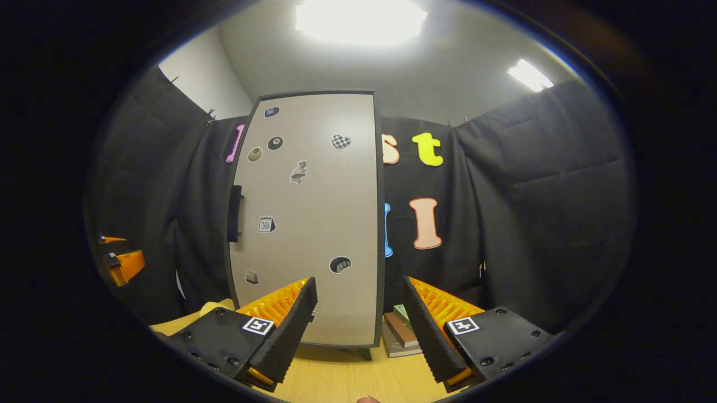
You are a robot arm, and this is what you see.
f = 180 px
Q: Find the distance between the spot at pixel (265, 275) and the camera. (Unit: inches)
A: 13.2
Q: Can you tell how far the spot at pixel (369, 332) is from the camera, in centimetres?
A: 32.7
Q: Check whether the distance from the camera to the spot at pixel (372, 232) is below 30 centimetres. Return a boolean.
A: false
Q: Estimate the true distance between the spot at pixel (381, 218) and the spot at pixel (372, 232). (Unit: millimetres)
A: 36
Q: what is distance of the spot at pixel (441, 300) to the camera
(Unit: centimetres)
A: 9.8
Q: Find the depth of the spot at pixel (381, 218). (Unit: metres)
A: 0.372
